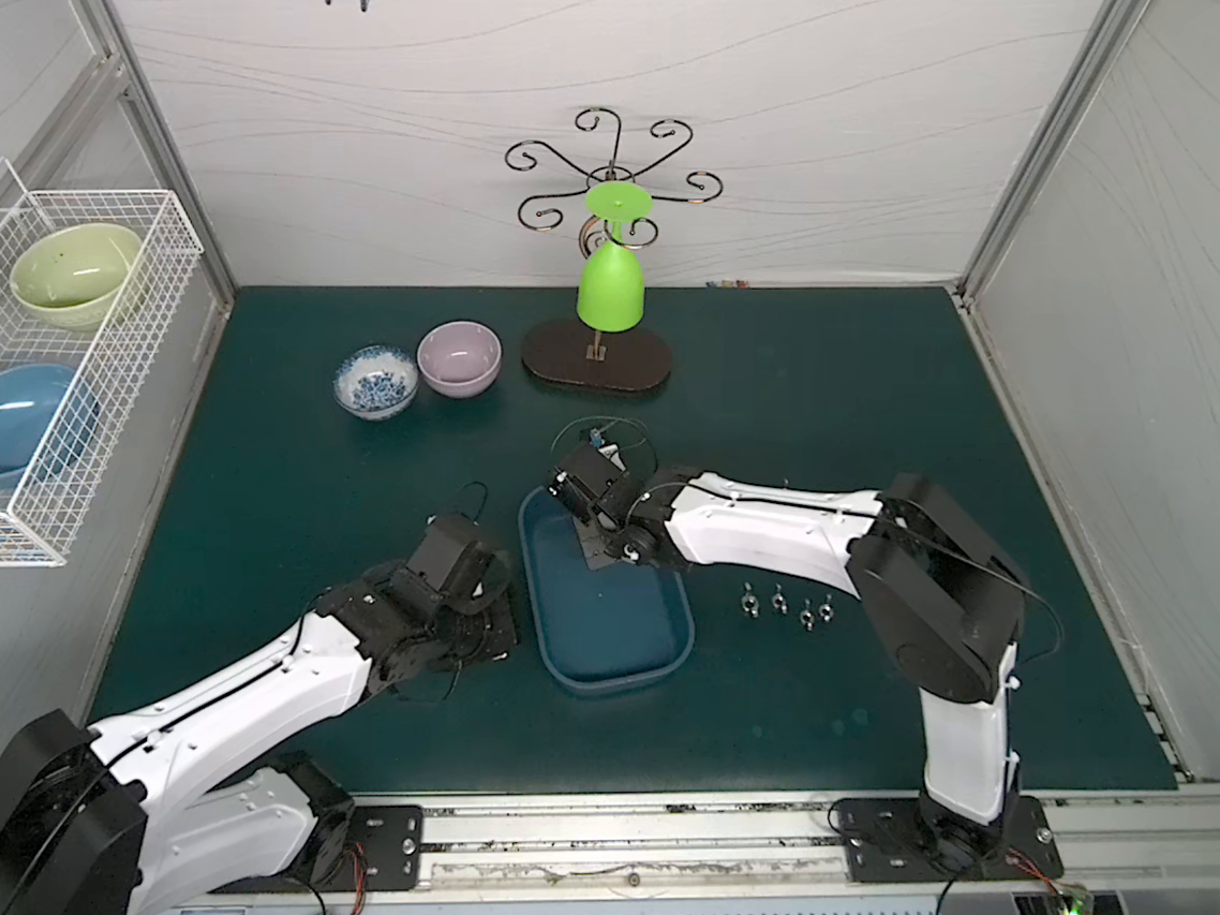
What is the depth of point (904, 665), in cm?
52.9
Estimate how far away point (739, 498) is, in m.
0.619
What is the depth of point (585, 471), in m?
0.737
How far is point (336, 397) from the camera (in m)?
1.046
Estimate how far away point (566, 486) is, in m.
0.748
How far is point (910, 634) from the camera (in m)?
0.502
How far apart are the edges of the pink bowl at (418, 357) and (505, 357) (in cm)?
11.9
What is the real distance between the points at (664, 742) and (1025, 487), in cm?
58.3
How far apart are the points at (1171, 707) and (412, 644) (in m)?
0.865
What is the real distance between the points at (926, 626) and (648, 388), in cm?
62.5
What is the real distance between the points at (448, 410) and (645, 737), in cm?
48.5
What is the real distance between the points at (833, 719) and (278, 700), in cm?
58.6
